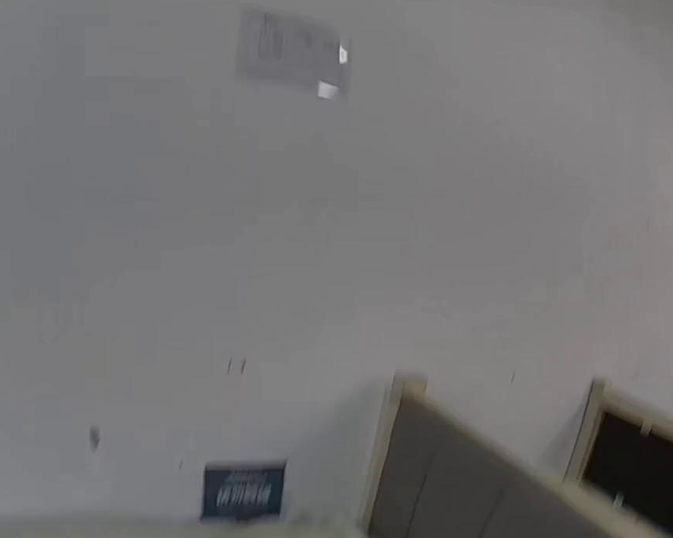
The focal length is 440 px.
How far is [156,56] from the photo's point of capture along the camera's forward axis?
703 millimetres

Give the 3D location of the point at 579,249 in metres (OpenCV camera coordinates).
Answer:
(0.690, -0.087, 1.167)

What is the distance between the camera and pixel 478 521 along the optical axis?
0.559 m

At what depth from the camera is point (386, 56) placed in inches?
34.87

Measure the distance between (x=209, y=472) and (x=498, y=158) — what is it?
95.0 centimetres

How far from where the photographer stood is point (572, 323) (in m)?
1.181

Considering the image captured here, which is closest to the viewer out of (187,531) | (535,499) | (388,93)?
(535,499)

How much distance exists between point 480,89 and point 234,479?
1031 mm

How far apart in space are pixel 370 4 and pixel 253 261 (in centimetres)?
60.9

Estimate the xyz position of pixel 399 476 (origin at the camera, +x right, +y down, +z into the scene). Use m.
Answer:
(0.131, 0.378, 0.770)

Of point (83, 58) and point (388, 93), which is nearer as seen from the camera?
point (83, 58)

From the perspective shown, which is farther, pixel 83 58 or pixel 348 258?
pixel 348 258

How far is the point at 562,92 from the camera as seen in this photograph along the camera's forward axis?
3.650 ft

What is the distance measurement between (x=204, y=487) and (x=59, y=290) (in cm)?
48.4

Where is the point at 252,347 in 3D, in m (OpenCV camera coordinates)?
(-0.155, 0.145, 0.805)

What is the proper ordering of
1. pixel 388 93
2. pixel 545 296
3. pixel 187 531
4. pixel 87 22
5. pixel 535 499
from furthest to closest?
1. pixel 545 296
2. pixel 388 93
3. pixel 187 531
4. pixel 87 22
5. pixel 535 499

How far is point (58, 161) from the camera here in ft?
2.112

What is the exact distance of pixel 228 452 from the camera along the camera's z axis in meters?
0.798

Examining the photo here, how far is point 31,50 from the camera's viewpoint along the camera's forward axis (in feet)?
1.993

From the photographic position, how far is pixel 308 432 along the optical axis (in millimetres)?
865

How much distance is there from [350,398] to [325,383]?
0.070 m

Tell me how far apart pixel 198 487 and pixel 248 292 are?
0.409 m
